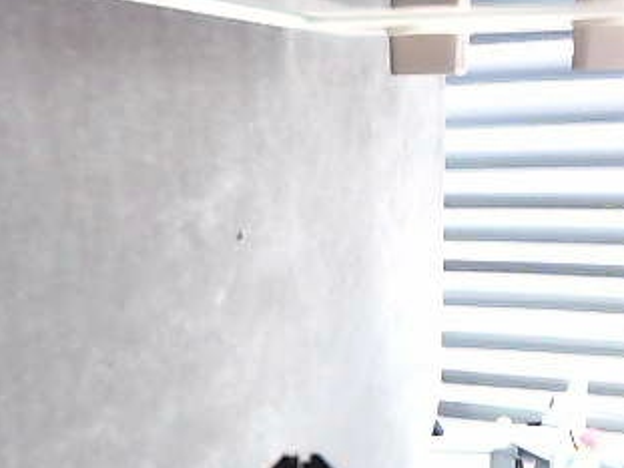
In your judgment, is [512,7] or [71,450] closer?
[71,450]

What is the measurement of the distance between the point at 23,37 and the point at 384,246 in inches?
14.45

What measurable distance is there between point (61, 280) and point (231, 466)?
158mm

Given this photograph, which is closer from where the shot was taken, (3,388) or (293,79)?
(3,388)

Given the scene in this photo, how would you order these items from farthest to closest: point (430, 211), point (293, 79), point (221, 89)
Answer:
point (430, 211)
point (293, 79)
point (221, 89)

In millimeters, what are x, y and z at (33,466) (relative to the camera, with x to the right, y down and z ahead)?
(-85, 71, 274)

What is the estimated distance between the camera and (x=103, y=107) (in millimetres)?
299

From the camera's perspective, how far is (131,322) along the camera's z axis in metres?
0.320

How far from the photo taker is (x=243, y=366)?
409 mm

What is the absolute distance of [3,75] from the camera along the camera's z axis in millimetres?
254

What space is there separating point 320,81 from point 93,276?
216 mm

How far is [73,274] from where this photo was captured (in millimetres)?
288

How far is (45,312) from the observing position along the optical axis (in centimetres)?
27.5

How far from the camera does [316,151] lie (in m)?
0.476

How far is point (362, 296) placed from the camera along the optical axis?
56.1 centimetres

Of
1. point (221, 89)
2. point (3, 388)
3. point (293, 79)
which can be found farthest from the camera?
point (293, 79)

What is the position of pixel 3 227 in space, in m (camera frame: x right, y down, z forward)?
(-0.087, -0.002, 0.257)

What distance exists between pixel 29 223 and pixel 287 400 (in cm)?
22.4

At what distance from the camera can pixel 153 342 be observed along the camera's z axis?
33.5 centimetres

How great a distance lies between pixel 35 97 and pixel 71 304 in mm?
65

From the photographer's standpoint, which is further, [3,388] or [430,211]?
[430,211]

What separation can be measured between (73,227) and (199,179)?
8.4 cm

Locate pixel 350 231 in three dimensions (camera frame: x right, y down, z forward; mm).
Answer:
(22, -1, 534)
